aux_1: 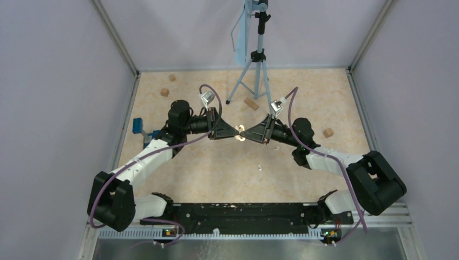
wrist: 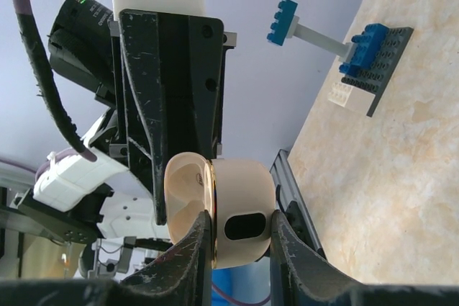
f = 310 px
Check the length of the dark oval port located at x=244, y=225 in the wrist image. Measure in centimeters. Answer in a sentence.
I'd guess 2 centimetres.
